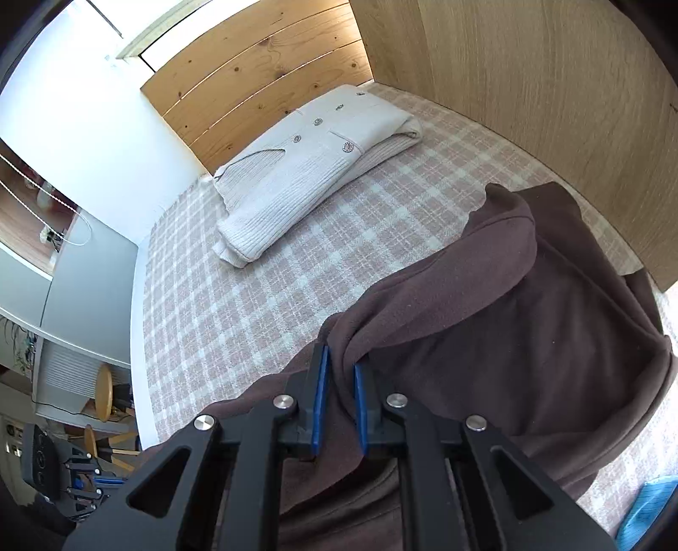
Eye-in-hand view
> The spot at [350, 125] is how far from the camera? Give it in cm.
Looks like 26.0 cm.
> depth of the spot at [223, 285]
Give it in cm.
I'd say 29.7 cm.
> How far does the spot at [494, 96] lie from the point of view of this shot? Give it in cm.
Close to 19.3 cm.
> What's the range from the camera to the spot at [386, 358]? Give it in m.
It's 0.162 m away.
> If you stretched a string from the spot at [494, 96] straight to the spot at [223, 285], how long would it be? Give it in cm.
I'd say 39.2 cm.
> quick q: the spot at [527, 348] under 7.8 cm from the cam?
No
